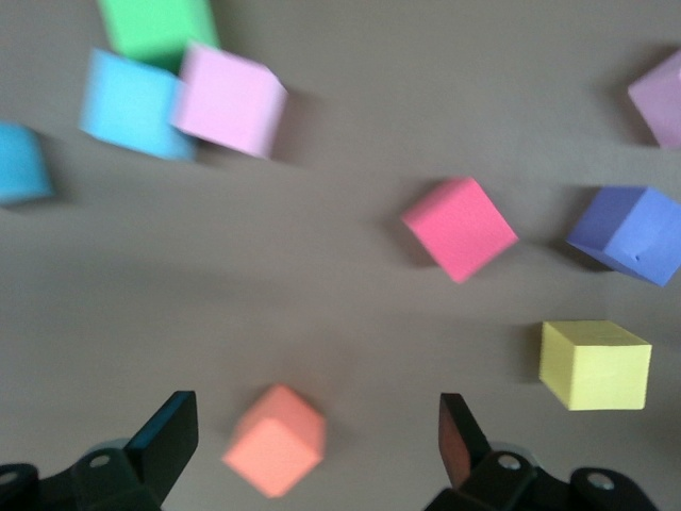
[request] how much to move the arm left or right and up or down so it lines up with the pale pink block at pixel column 280, row 435
In cm, please. Just the number. Count right and up as positive.
[reply] (-4.6, -10.8)
[request] Find the gripper-frame vertical offset from the pointing axis to the blue block at pixel column 131, row 96. In cm, please. Just the number. Positive means up.
[reply] +17.4
[request] I want to touch the green block at pixel column 152, row 32. How should I move, in my own frame? In cm, please. Just the number. Positive means right and up and forward.
[reply] (-13.2, +21.8, +15.8)
[request] What lateral offset do the fingertips have to make up to be aligned with the blue block at pixel column 131, row 96? In cm, please. Just the number. Positive means right.
[reply] -15.3
